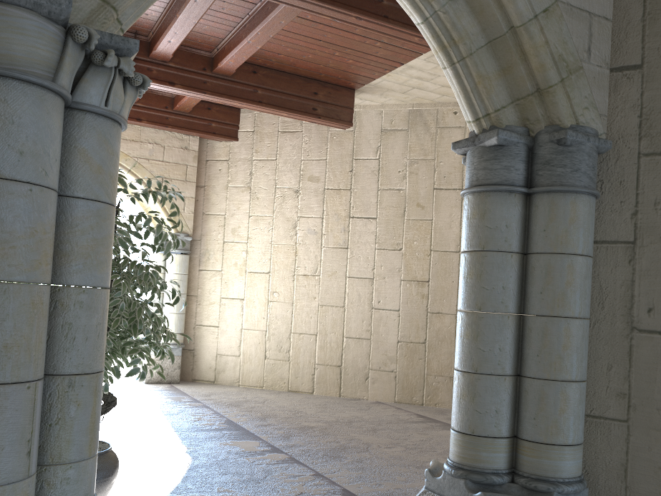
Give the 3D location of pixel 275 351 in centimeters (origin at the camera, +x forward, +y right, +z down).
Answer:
(736, -64, 120)

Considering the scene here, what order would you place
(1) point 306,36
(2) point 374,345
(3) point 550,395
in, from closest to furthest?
(3) point 550,395 → (1) point 306,36 → (2) point 374,345

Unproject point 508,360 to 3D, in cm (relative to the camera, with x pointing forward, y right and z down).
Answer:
(235, 67, 42)

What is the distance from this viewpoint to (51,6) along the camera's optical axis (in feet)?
5.01

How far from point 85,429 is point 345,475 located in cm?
245

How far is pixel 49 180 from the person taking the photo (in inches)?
60.8

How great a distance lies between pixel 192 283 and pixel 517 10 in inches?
240

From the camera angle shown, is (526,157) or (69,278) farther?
(526,157)

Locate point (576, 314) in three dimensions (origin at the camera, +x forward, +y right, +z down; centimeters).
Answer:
(230, 90, 24)

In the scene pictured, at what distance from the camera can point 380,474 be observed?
3.91 meters

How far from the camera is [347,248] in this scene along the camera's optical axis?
723 cm

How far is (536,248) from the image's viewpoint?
2.36 meters

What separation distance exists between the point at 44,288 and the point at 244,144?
6354 mm

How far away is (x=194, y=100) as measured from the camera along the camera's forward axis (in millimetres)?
7000

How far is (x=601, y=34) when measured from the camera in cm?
246

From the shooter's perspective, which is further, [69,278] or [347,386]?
[347,386]

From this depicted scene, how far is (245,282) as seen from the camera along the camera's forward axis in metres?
7.56

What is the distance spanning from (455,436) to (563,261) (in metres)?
0.78

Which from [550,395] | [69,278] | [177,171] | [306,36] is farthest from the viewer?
[177,171]

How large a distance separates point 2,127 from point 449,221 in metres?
5.84

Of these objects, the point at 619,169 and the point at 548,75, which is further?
the point at 619,169

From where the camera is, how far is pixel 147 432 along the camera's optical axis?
4.70 meters

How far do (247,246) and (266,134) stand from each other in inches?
53.5
